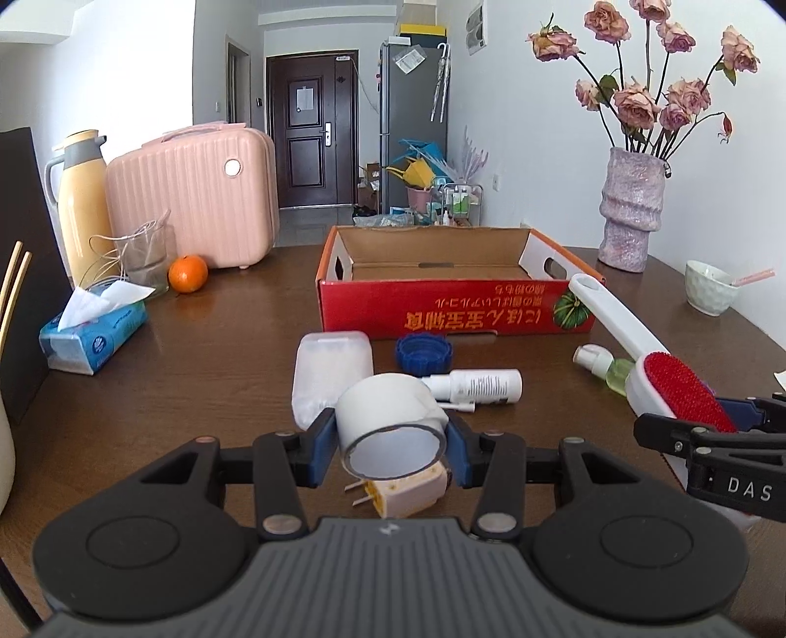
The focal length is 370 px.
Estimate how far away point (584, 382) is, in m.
0.33
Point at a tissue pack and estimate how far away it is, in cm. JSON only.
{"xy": [80, 348], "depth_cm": 30.3}
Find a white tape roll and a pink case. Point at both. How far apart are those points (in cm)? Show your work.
White tape roll: at (391, 424), depth ~ 12.3 cm
Pink case: at (225, 216), depth ~ 53.1 cm
Difference across the image ~ 34.2 cm
Depth difference = 53.1 - 12.3 = 40.8 cm
Straight-line distance = sqrt(difference across the image**2 + depth difference**2) = sqrt(34.2**2 + 40.8**2) = 53.2 cm
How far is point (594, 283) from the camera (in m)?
0.27
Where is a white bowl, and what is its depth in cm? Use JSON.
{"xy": [705, 300], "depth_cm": 46.1}
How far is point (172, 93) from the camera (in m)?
1.96
